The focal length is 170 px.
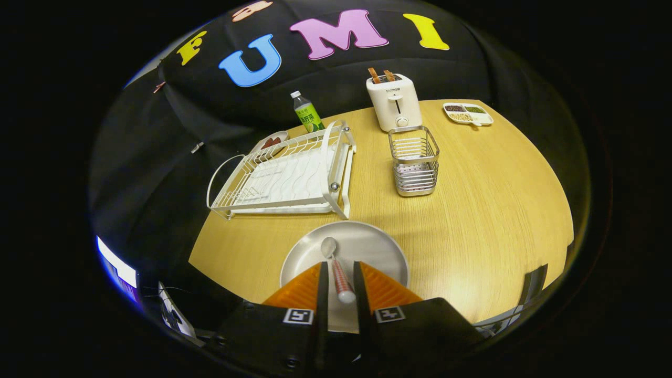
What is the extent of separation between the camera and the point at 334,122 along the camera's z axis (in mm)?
318

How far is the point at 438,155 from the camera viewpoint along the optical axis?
212 millimetres

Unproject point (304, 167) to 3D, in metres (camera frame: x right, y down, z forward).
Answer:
(-0.098, -0.089, 0.462)

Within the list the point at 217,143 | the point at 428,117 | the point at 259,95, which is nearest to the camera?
the point at 428,117

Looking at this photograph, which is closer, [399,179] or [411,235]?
[411,235]

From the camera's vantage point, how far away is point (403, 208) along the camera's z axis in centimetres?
27.7

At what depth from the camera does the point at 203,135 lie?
0.810 metres

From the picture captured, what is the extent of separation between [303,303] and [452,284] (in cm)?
20.0

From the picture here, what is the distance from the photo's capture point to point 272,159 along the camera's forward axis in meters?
0.561

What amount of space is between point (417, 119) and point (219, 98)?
38.46 inches

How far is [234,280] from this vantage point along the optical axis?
30.5 cm

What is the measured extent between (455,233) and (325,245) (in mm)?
204

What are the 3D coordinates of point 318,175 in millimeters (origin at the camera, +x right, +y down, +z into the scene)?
(-53, -57, 412)

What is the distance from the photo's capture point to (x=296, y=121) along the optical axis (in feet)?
2.555

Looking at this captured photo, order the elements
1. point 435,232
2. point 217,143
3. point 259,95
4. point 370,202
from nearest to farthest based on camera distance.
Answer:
point 435,232 < point 370,202 < point 259,95 < point 217,143

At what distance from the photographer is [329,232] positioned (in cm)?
28.2

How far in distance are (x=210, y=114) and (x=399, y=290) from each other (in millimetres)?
1200

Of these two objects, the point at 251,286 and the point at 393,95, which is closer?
the point at 251,286

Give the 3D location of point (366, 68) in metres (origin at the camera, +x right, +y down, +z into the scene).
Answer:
(0.106, -0.601, 0.512)

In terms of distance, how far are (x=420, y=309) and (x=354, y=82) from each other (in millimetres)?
806

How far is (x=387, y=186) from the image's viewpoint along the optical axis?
0.324m

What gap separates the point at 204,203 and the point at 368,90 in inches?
43.37

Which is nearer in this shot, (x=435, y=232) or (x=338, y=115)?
(x=435, y=232)
